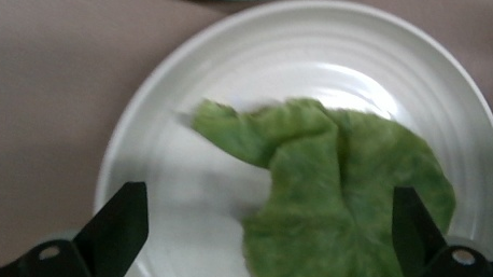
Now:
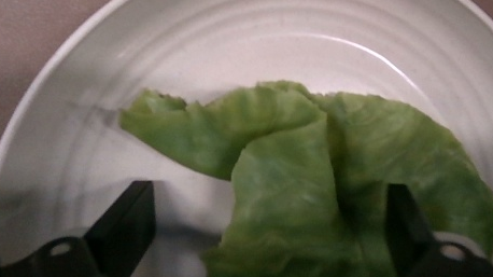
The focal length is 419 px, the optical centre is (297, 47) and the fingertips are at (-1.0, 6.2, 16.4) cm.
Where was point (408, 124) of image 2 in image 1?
[394, 135]
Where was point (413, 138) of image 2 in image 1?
[397, 145]
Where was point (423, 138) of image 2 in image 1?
[404, 145]
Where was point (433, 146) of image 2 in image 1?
[411, 151]
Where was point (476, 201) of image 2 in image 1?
[439, 192]
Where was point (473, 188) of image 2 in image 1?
[438, 182]
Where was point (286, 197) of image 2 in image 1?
[306, 183]
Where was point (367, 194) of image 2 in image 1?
[361, 182]
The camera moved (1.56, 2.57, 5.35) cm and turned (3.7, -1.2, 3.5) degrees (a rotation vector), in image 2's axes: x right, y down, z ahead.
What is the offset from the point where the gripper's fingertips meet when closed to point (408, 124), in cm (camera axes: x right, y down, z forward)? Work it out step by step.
In image 1: (394, 135)
Lens distortion: small
With the camera's turn undone = (394, 135) rotated by (-3.7, 1.2, -3.5) degrees = (411, 158)
Shift in y = 158 − 124 = 34 px
Pixels from centre = 158 − 47 = 111 px
Depth = (focal length × move down − pixels from centre × move ahead) ÷ shift = (419 × 2.57 − 111 × 5.35) ÷ 34 = (1076.83 − 593.85) ÷ 34 = 482.98 ÷ 34 = 14.2 cm
Right of the camera = (x − centre x) × depth ÷ focal length = (408 − 297) × 14.2 ÷ 419 = 3.8 cm
Down from the camera = (y − centre y) × depth ÷ focal length = (124 − 47) × 14.2 ÷ 419 = 2.6 cm
Offset = (right, down, depth) − fingertips = (3.8, 2.6, 14.2) − (-1.0, 6.2, 16.4) = (4.8, -3.6, -2.2) cm
Between the fingers? no
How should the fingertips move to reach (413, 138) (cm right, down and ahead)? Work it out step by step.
In image 1: (397, 145)
Lens distortion: small
With the camera's turn undone = (397, 145) rotated by (-3.7, 1.2, -3.5) degrees = (415, 168)
Shift in y = 168 − 138 = 30 px
Pixels from centre = 168 − 47 = 121 px
Depth = (focal length × move down − pixels from centre × move ahead) ÷ shift = (419 × 2.57 − 121 × 5.35) ÷ 30 = (1076.83 − 647.35) ÷ 30 = 429.48 ÷ 30 = 14.3 cm
Right of the camera = (x − centre x) × depth ÷ focal length = (413 − 297) × 14.3 ÷ 419 = 4.0 cm
Down from the camera = (y − centre y) × depth ÷ focal length = (138 − 47) × 14.3 ÷ 419 = 3.1 cm
Offset = (right, down, depth) − fingertips = (4.0, 3.1, 14.3) − (-1.0, 6.2, 16.4) = (5.0, -3.1, -2.1) cm
Between the fingers? no
